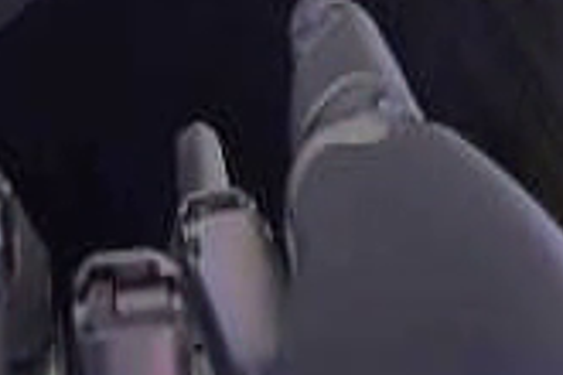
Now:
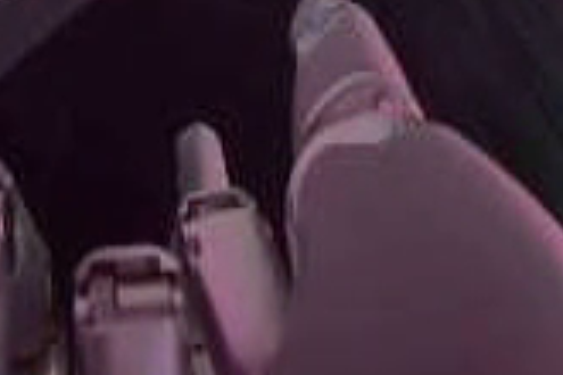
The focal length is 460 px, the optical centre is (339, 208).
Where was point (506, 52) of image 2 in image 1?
[493, 42]
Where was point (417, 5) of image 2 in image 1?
out of view
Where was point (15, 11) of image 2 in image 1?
out of view
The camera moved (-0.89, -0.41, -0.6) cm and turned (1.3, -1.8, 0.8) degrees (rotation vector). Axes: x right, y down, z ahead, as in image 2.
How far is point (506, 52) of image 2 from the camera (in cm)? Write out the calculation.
Same point in image 1: (493, 42)
Lens distortion: too large to triangulate
Estimated depth ≈ 170.7 cm
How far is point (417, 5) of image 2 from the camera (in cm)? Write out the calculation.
Same point in image 1: out of view, so can't triangulate
Estimated depth ≈ 143.1 cm
